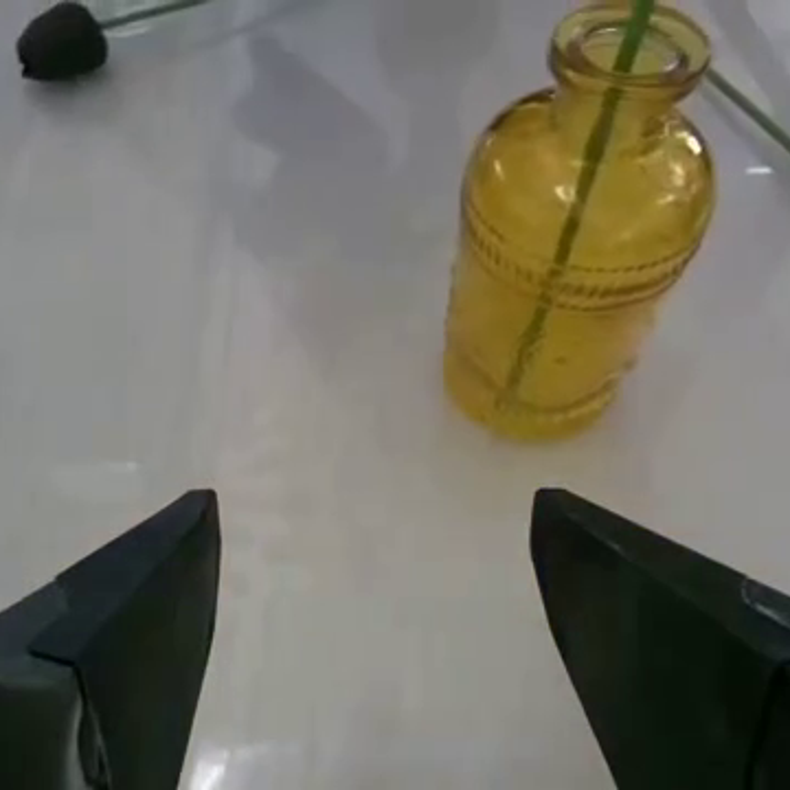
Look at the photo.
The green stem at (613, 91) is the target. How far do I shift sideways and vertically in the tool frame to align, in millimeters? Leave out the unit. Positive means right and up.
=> 60, 67
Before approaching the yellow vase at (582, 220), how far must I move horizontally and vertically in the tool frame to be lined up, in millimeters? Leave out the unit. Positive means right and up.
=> 58, 38
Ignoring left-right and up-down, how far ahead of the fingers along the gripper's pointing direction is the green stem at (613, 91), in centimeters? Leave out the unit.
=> 8.3
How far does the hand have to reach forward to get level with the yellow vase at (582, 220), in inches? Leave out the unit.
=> 3.4
